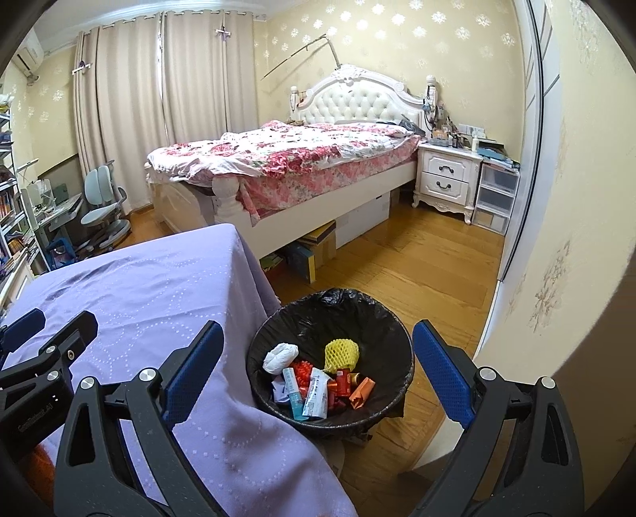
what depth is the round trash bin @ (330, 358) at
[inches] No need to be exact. 16 inches.
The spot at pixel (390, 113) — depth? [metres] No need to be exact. 2.01 metres.
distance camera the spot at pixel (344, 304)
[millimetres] 463 millimetres.
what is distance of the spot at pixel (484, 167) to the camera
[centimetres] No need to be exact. 144 centimetres.
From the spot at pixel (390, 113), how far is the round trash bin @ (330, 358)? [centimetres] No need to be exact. 232 centimetres.
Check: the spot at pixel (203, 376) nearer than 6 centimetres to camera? No.
